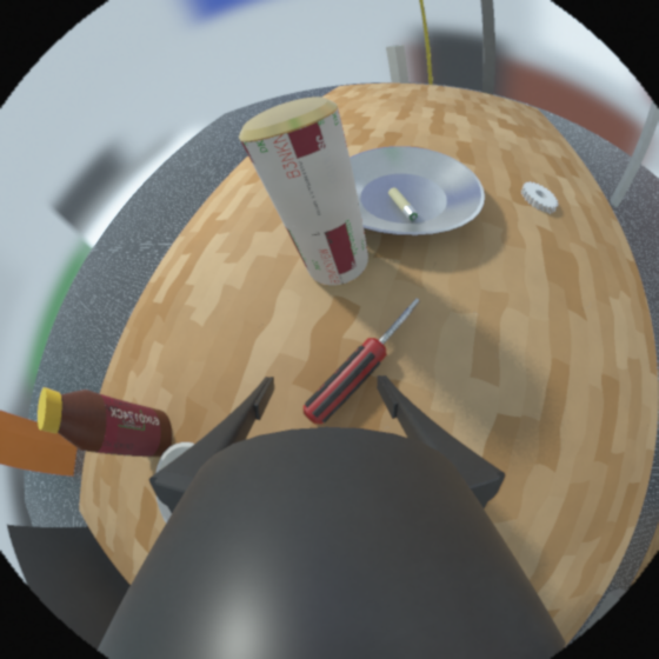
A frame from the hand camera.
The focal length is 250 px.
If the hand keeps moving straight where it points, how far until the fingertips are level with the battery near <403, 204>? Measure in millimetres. About 81 mm, forward only.
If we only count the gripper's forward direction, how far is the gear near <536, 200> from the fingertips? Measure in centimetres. 5.8 cm ahead.
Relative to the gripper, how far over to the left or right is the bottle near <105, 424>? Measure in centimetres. 15.7 cm to the left or so.
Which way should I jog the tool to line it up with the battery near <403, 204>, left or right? Right, no doubt.
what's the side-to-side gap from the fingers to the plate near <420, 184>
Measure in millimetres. About 104 mm to the right.
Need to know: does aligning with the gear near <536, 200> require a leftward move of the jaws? No
